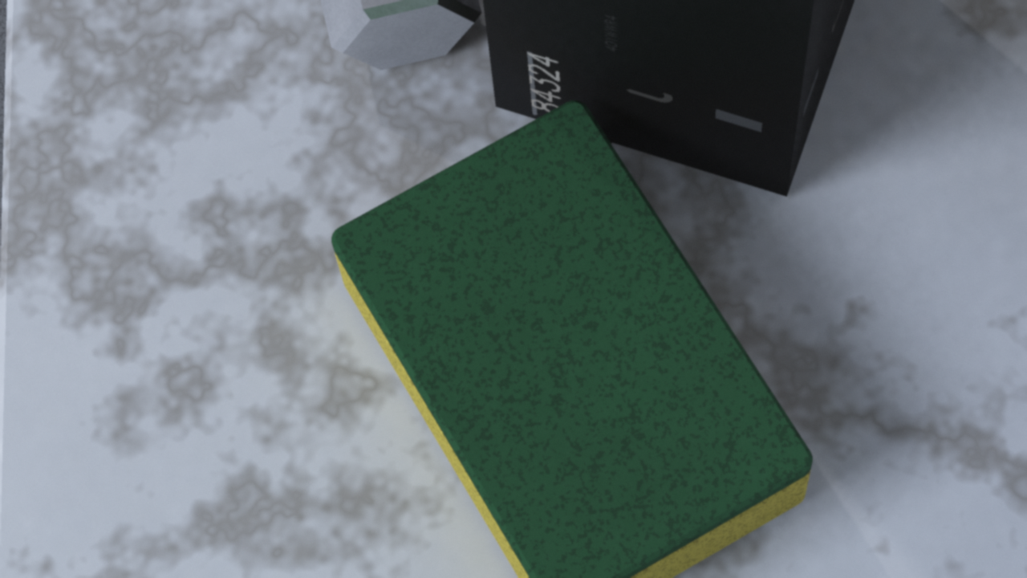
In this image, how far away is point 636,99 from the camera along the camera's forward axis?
604mm

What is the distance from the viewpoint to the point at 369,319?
0.606 meters

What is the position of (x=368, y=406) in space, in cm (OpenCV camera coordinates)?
(-3.3, 2.7, 61.3)

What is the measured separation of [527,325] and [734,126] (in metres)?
0.065

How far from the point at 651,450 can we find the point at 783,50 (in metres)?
0.090

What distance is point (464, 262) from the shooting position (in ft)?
1.946

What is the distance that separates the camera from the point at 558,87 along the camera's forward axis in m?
0.613

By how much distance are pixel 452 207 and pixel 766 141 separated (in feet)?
0.235

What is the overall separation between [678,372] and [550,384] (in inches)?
1.10

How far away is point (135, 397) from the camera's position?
0.616 metres

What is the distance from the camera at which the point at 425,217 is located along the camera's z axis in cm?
59.7

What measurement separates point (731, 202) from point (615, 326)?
0.057 meters

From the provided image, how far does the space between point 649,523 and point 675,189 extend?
0.306ft

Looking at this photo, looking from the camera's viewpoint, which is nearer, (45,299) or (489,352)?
(489,352)

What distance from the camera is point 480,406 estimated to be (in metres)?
0.581

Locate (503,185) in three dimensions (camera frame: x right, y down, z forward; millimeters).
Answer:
(-2, -23, 599)

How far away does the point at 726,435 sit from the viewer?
0.577 m

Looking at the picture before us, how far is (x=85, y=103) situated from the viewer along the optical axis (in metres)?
0.642

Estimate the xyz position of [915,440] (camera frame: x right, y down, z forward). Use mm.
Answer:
(90, 34, 605)
